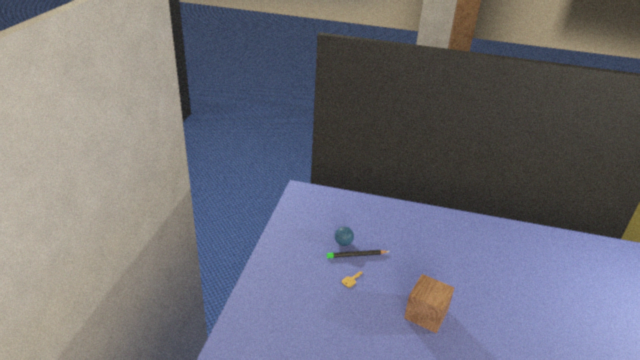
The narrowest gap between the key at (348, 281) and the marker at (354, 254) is 4.4 centimetres.
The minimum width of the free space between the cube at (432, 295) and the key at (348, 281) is 11.8 centimetres.
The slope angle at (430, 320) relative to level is 90°.
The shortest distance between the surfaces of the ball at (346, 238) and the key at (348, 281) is 7.3 centimetres.
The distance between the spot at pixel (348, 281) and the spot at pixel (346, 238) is 10.3 centimetres.
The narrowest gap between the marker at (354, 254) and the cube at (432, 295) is 12.9 centimetres.
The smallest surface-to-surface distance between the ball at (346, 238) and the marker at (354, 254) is 1.7 centimetres.
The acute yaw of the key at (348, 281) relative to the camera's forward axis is 43°.
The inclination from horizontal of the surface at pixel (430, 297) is 1°.
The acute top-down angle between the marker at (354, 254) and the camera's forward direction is 80°.
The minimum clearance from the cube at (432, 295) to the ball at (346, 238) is 18.3 centimetres.
